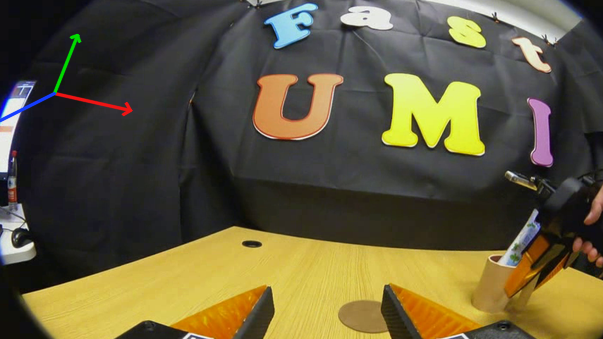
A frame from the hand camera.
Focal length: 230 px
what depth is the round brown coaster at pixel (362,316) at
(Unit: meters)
0.233 m.
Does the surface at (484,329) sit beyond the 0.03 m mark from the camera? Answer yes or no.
Yes.
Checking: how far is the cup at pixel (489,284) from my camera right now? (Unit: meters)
0.204 m.
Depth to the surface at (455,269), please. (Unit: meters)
0.383 m.
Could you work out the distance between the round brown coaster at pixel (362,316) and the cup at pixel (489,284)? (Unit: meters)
0.206 m.
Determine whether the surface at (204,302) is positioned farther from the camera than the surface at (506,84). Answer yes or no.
No.
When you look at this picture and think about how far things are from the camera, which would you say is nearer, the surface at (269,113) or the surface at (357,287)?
The surface at (357,287).
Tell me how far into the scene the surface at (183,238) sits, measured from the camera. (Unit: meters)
0.743 m.
